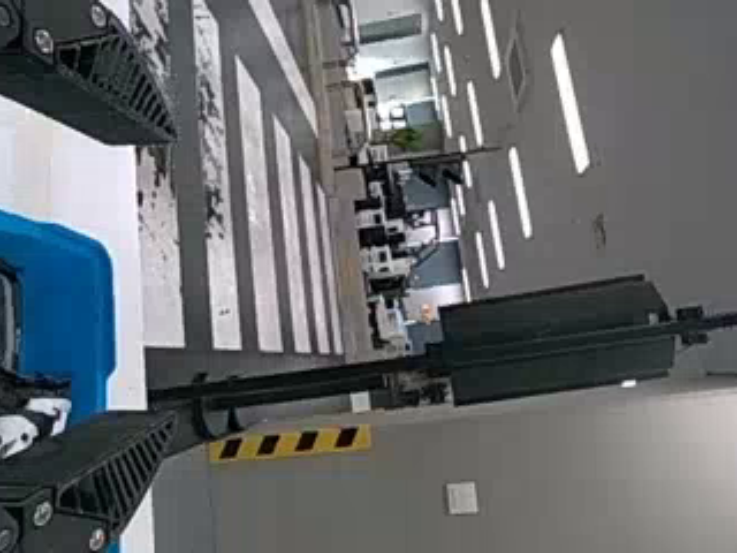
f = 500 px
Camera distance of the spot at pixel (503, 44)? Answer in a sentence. I'd say 674 cm.
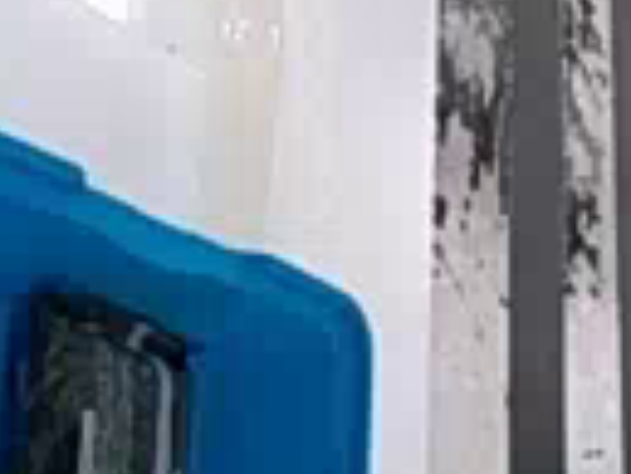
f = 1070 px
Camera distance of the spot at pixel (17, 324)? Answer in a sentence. I'd say 42 cm.
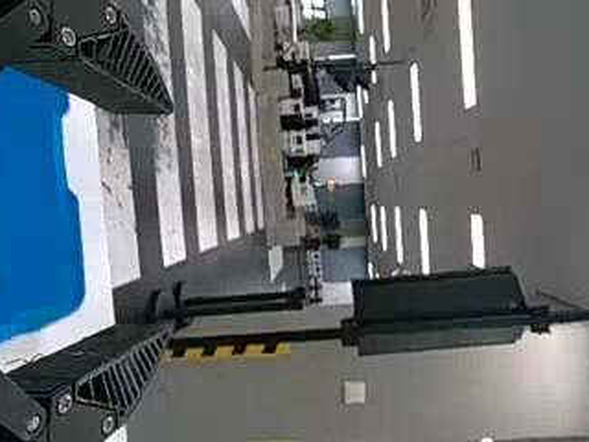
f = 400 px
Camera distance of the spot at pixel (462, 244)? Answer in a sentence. I'd say 480 cm.
